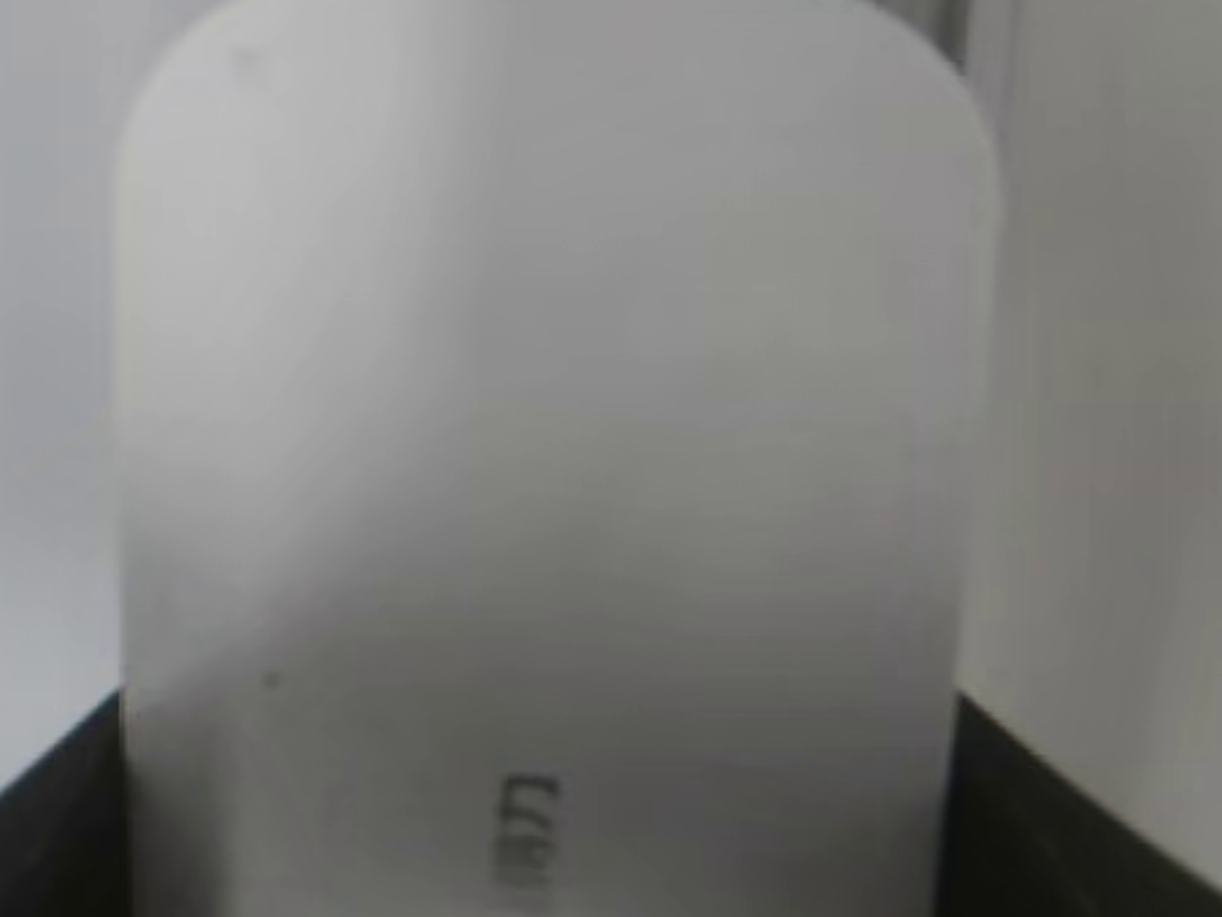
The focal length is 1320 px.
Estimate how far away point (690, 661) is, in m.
0.09
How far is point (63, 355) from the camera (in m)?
0.15
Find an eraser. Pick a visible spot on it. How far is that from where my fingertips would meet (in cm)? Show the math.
Where the fingertips would meet: pixel (523, 761), depth ≈ 12.1 cm
Eraser: pixel (558, 428), depth ≈ 9.0 cm
Forward = object depth - fingertip depth = 9.0 - 12.1 = -3.1 cm
Right of the fingertips ≈ 0.3 cm
Down from the fingertips ≈ -2.9 cm
Straight-line distance = √(forward² + right² + down²) = √((-3.1)² + 0.3² + (-2.9)²) = 4.3 cm
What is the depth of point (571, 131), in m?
0.09
